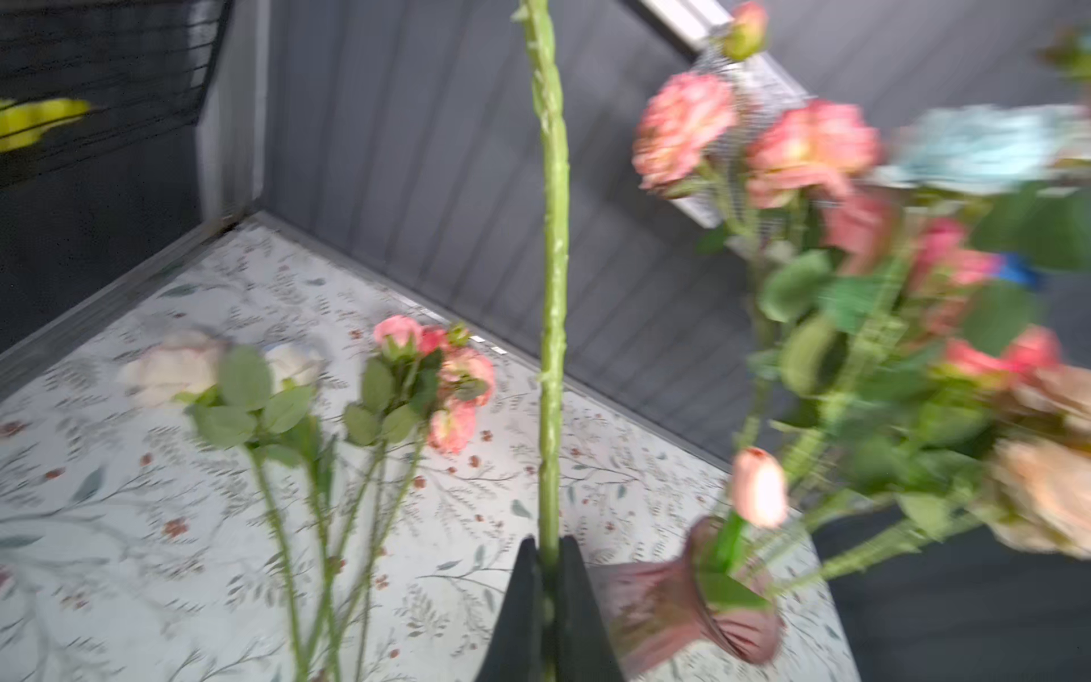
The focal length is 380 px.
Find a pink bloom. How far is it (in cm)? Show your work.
Location: (691, 109)
Opposite edges: (648, 102), (702, 151)
Apparent span = √((702 - 648)² + (151 - 102)²) = 73 px
True span ≈ 5.1 cm
Depth = focal length · true span / apparent span = 380 · 5.1 / 73 = 26.5 cm
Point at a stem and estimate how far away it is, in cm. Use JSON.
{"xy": [255, 462], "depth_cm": 36.3}
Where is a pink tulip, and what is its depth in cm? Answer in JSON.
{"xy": [403, 330], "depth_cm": 48.6}
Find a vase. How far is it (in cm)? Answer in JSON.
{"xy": [657, 614], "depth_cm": 32.8}
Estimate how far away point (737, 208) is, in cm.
29.6
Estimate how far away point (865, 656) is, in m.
0.677
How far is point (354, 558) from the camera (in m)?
0.366
